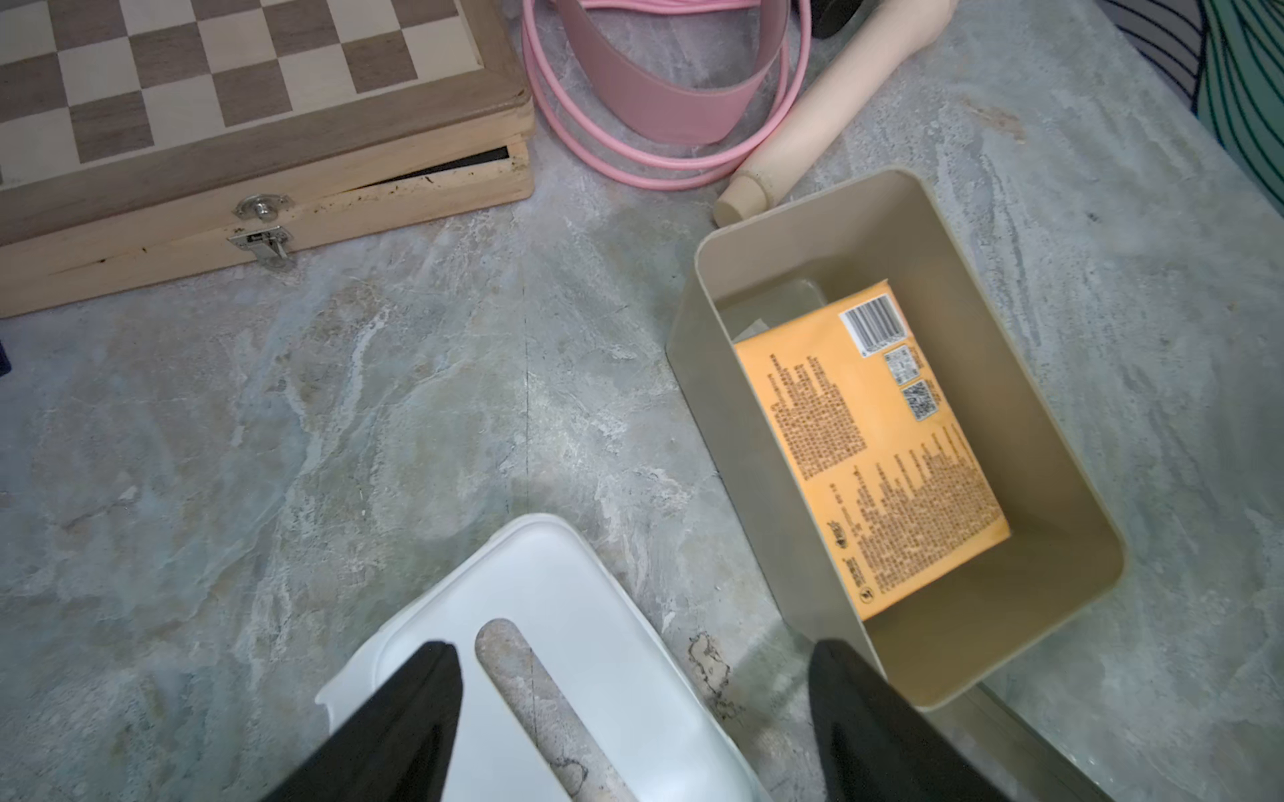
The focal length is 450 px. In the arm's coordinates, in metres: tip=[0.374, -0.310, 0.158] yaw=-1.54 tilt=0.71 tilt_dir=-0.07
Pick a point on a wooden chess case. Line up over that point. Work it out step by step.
Wooden chess case: at (412, 154)
Where the gripper would land: (610, 582)
Offset right in the picture ≈ -0.106 m
Offset up in the picture ≈ 0.201 m
Picture right, in the arm's axes = (cos(yaw), sin(yaw)) = (cos(-1.54), sin(-1.54)) = (0.031, -1.000)
Picture up, in the arm's axes = (-sin(yaw), cos(yaw)) = (1.000, 0.031)
Move = offset right × picture right + offset up × picture up = -0.106 × (0.031, -1.000) + 0.201 × (1.000, 0.031) = (0.198, 0.112) m
New position = tip + move = (0.374, -0.310) + (0.198, 0.112) = (0.572, -0.198) m
Distance to move = √(0.198² + 0.112²) = 0.227 m
Lined up to begin with (within 0.02 m)? 0.227 ≥ 0.02, so no
